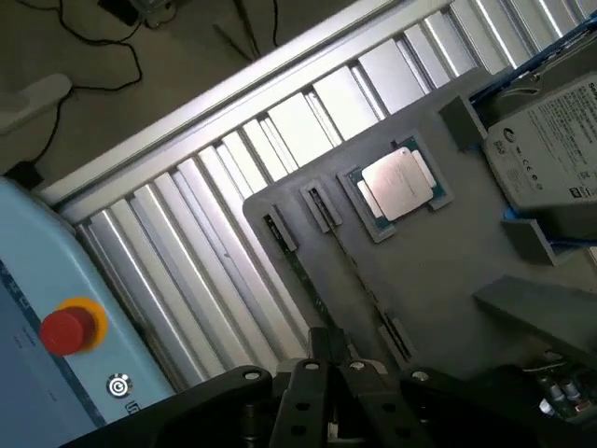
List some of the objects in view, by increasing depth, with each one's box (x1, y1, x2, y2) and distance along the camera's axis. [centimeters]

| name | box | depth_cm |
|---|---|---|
| blue control box | [0, 177, 174, 448] | 24.5 |
| gray plastic tray | [244, 69, 597, 377] | 27.0 |
| white power strip | [0, 74, 72, 135] | 114.7 |
| black power adapter | [4, 161, 44, 190] | 116.6 |

